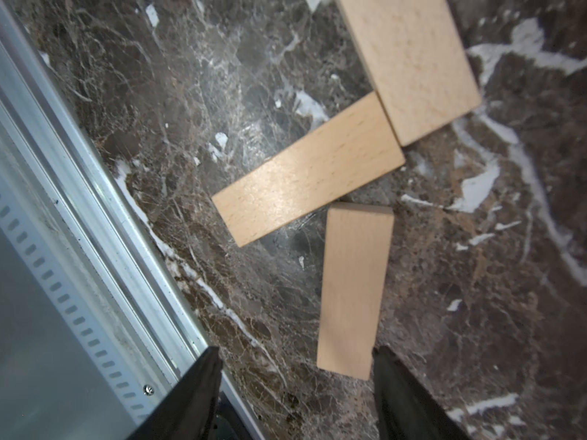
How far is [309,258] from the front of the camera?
140 mm

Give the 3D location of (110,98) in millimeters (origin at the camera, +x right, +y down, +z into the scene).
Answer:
(-107, -66, 145)

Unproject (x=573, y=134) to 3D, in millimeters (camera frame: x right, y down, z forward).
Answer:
(107, -31, 93)

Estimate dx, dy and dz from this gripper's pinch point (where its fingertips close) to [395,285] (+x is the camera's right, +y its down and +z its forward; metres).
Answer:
(0.053, -0.019, 0.035)

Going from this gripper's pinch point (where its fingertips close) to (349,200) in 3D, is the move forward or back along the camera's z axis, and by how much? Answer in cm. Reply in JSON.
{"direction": "forward", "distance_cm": 3.0}

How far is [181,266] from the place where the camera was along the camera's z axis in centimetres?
16.7

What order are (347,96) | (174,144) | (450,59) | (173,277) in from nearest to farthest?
(450,59) → (347,96) → (174,144) → (173,277)

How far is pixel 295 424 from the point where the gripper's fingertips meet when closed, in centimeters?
12.5

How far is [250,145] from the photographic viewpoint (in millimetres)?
130

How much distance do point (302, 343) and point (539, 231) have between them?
0.133 m

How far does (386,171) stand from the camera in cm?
10.2

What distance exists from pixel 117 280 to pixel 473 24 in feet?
0.807

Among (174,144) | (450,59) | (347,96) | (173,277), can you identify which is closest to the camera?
(450,59)

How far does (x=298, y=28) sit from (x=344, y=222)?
0.271 ft

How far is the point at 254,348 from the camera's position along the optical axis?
0.171 meters

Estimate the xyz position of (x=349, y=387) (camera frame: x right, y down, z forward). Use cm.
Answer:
(3.6, 10.1, 15.8)

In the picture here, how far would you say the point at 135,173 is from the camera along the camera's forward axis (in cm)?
15.6

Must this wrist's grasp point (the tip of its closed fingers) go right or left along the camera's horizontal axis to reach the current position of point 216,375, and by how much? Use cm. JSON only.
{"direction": "left", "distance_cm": 3.0}

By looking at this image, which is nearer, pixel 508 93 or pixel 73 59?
pixel 508 93

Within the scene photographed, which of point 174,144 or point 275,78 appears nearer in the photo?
point 275,78

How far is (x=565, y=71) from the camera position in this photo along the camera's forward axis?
0.291 feet

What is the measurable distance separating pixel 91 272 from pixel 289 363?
161 millimetres

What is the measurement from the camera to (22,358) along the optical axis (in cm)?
23.7

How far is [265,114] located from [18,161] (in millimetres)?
188

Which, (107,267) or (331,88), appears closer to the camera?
(331,88)

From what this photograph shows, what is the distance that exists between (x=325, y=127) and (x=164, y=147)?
9.7cm

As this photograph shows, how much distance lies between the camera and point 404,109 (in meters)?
0.094
